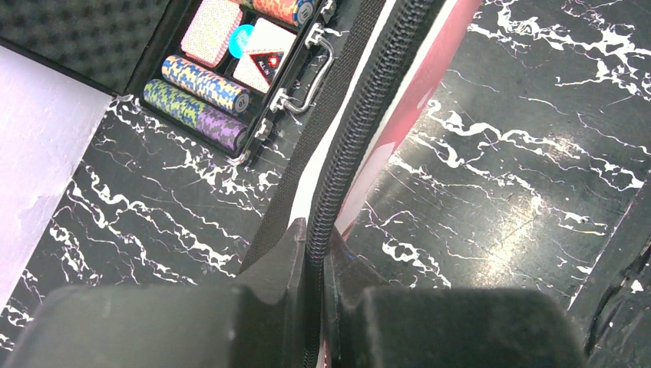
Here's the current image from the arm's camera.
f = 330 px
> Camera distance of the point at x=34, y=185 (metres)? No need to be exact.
0.52 meters
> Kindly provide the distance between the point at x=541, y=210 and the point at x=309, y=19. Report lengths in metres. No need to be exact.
0.36 meters
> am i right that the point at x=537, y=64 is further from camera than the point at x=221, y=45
no
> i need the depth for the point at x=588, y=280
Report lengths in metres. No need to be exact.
0.35 meters
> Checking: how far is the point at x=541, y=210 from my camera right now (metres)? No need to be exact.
0.37 meters
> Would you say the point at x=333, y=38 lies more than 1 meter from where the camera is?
no
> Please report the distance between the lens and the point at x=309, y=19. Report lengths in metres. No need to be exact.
0.43 meters
